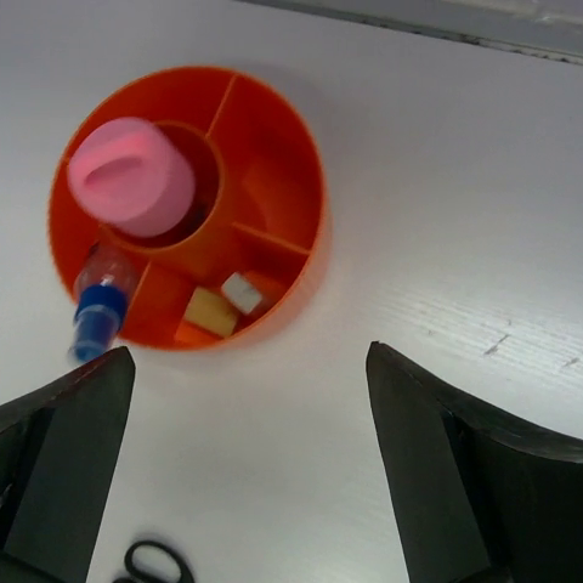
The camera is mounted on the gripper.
**If the gripper visits the scissors and then comes home, is the homeward part of the trip rightward as seen from the wrist camera?
A: no B: yes**
B: yes

**Which of left or right would make the claim 'the scissors isn't on the gripper's ___' a lie, judging by the camera view?
A: right B: left**
B: left

